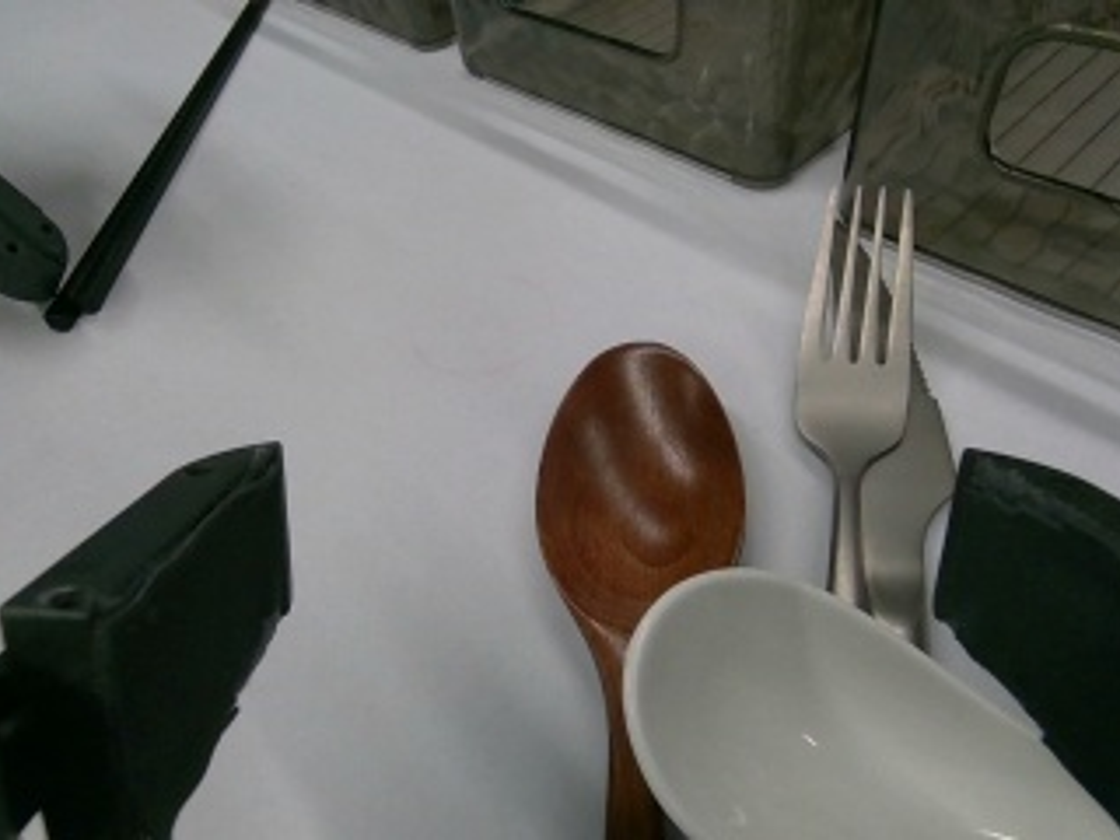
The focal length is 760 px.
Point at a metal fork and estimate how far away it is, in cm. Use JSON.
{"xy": [852, 376], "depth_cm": 16.7}
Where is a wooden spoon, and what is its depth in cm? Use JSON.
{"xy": [642, 498], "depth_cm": 14.6}
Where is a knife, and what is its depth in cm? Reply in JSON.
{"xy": [908, 481], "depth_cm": 15.2}
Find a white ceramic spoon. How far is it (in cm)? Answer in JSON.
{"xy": [810, 736], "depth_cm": 11.1}
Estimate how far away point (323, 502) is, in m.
0.173
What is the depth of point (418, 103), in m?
0.290
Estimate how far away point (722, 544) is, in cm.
14.1
